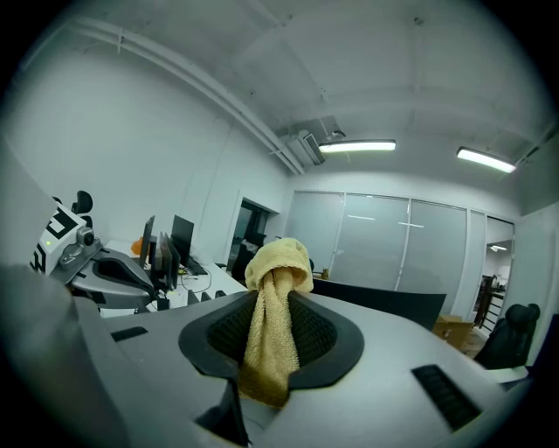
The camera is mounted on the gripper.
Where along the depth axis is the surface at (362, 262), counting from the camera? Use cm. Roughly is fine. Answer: roughly 199 cm
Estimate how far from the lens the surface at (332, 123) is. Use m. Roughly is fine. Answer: roughly 2.16 m
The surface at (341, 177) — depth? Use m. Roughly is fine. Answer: roughly 2.46 m
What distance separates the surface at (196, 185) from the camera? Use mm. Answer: roughly 1627 mm
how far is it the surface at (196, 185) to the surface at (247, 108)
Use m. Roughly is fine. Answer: roughly 1.31 m
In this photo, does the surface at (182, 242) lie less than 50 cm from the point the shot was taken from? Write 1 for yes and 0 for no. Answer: 0
